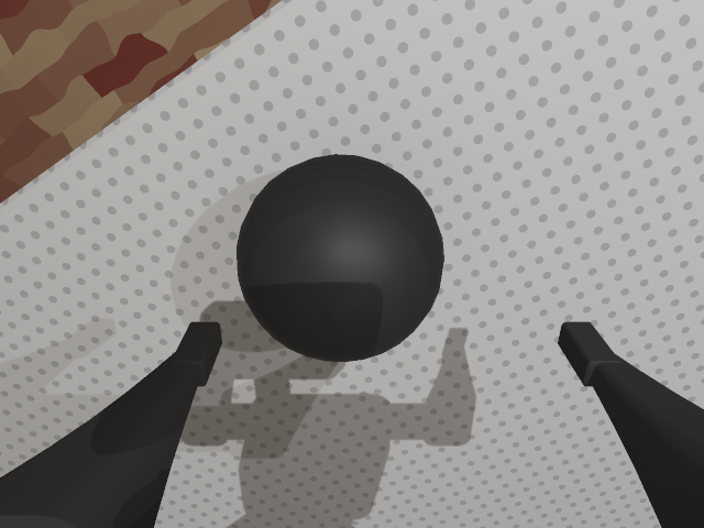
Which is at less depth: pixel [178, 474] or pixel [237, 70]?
pixel [237, 70]

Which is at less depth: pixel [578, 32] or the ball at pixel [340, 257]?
the ball at pixel [340, 257]

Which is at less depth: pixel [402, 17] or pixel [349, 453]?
pixel [402, 17]

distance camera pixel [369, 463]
0.260 m

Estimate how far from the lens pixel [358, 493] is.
0.270 m

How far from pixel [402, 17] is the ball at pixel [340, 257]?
0.086 m

